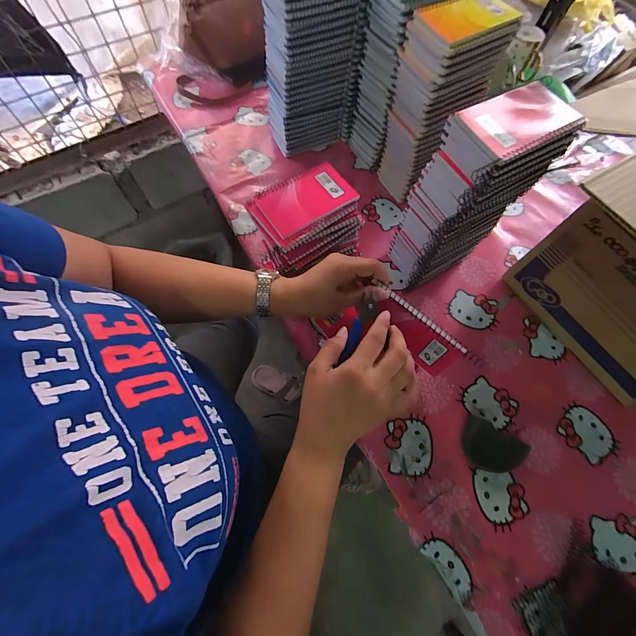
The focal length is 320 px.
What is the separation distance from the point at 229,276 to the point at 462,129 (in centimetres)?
32.1

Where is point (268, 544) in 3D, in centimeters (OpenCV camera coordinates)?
(-4.3, 19.5, 27.7)

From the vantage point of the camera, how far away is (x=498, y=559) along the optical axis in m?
0.43

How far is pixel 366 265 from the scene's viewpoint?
0.36 m

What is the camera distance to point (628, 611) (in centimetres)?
41.9

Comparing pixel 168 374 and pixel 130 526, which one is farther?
pixel 168 374

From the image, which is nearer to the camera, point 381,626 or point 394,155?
point 394,155

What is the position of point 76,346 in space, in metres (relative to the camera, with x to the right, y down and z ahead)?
(-0.169, 0.020, 0.225)

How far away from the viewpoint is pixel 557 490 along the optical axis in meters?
0.47

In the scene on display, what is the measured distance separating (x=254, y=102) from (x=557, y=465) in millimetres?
948

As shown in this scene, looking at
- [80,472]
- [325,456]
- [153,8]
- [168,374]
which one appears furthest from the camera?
[153,8]

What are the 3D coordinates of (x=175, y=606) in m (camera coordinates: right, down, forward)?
(-0.076, 0.155, 0.172)

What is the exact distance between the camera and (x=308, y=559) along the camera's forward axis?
0.869 ft

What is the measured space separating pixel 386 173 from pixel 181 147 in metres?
0.71

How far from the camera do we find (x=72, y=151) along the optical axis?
2.986ft

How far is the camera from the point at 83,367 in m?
0.22

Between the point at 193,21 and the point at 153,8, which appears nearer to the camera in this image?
the point at 193,21

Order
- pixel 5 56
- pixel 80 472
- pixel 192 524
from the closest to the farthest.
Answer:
pixel 80 472
pixel 192 524
pixel 5 56

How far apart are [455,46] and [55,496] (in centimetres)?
60.7

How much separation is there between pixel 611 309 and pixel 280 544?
1.730 ft

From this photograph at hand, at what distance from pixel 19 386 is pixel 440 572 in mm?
514

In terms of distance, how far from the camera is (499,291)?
23.49 inches

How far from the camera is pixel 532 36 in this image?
0.77 meters
